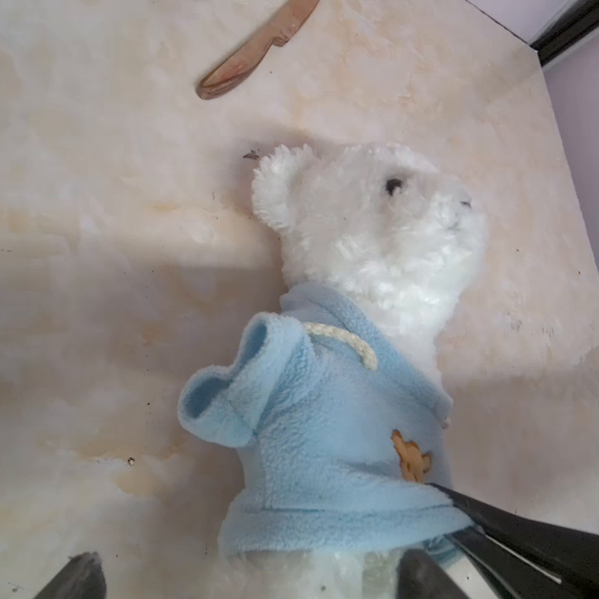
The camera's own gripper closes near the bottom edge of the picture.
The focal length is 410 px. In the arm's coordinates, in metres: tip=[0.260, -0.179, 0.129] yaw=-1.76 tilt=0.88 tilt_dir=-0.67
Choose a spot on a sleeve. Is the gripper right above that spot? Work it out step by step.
Sleeve: at (225, 395)
Where the gripper would land: (119, 526)
Offset right in the image ~ 0.016 m
Offset up in the image ~ 0.048 m
Image right, in the arm's axes = (cos(yaw), sin(yaw)) = (cos(-1.76), sin(-1.76)) = (-0.188, -0.982)
Image up, in the arm's axes = (-sin(yaw), cos(yaw)) = (0.982, -0.188)
Move = offset right * image right + offset up * image up = 0.016 * (-0.188, -0.982) + 0.048 * (0.982, -0.188) = (0.044, -0.025) m
New position = tip + move = (0.260, -0.179) + (0.044, -0.025) = (0.304, -0.204) m
Length of the move = sqrt(0.044**2 + (-0.025)**2) = 0.051 m
Lined up (within 0.02 m)? 0.051 >= 0.02, so no
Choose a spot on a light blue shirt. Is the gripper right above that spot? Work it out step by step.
Light blue shirt: at (310, 415)
Where the gripper would land: (119, 526)
Offset right in the image ~ 0.048 m
Offset up in the image ~ 0.042 m
Image right, in the arm's axes = (cos(yaw), sin(yaw)) = (cos(-1.76), sin(-1.76)) = (-0.188, -0.982)
Image up, in the arm's axes = (-sin(yaw), cos(yaw)) = (0.982, -0.188)
Move = offset right * image right + offset up * image up = 0.048 * (-0.188, -0.982) + 0.042 * (0.982, -0.188) = (0.032, -0.055) m
New position = tip + move = (0.260, -0.179) + (0.032, -0.055) = (0.292, -0.234) m
Length of the move = sqrt(0.032**2 + (-0.055)**2) = 0.064 m
Lined up (within 0.02 m)? 0.064 >= 0.02, so no
